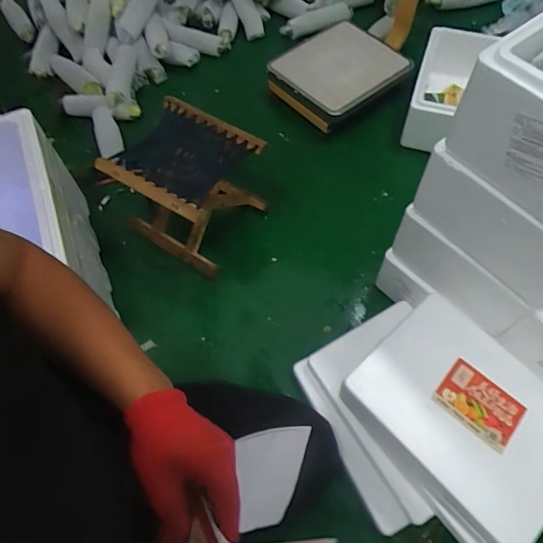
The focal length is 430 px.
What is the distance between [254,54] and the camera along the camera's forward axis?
143.4cm

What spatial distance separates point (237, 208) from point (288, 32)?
72.5 cm

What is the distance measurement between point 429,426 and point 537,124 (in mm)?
469

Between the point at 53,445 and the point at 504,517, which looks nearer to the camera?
the point at 53,445

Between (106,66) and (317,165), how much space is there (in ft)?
2.438

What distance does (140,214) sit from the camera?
1113 millimetres

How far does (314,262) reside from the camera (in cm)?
107.7

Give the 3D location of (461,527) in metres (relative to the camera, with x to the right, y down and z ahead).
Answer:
(0.307, 0.414, 0.700)

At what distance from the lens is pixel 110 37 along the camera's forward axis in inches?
53.14

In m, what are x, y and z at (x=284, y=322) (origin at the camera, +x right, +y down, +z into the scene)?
(0.029, 0.117, 0.984)

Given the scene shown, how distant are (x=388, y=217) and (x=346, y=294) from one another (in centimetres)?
24.8

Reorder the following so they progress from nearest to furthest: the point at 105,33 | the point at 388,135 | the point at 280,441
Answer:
the point at 280,441 → the point at 388,135 → the point at 105,33

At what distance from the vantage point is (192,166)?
0.936 metres

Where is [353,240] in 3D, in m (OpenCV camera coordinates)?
(0.210, -0.081, 1.114)

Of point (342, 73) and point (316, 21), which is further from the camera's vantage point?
point (316, 21)

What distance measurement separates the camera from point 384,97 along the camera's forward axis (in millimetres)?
1200

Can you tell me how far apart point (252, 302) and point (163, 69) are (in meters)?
0.835

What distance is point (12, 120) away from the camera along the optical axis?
34.30 inches

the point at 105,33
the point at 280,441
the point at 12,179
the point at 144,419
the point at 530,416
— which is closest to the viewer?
the point at 144,419

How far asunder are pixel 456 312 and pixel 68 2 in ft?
4.899

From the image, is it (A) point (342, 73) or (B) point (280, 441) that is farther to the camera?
(A) point (342, 73)

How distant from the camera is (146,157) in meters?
0.964

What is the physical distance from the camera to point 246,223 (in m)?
1.106
